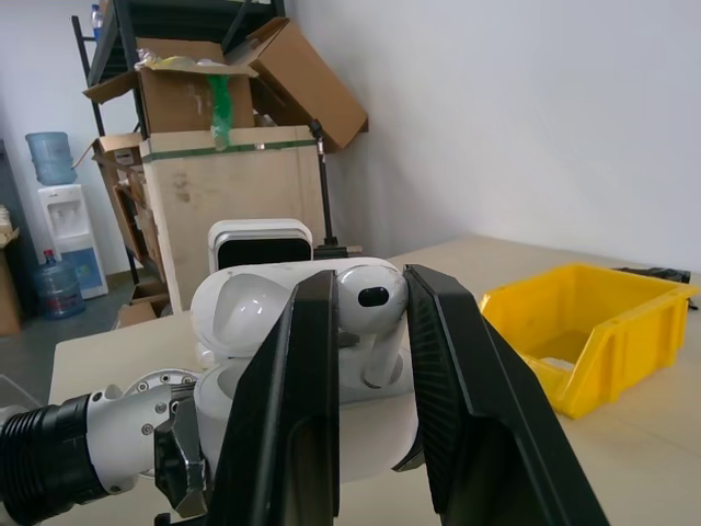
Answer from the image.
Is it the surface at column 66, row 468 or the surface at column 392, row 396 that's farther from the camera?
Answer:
The surface at column 66, row 468, it's more distant.
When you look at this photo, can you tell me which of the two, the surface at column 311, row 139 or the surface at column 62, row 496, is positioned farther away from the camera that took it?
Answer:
The surface at column 311, row 139 is farther.
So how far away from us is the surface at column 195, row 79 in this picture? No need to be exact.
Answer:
The camera is 91 cm from the surface at column 195, row 79.
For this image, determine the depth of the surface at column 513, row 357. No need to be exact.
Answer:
Close to 7 cm.
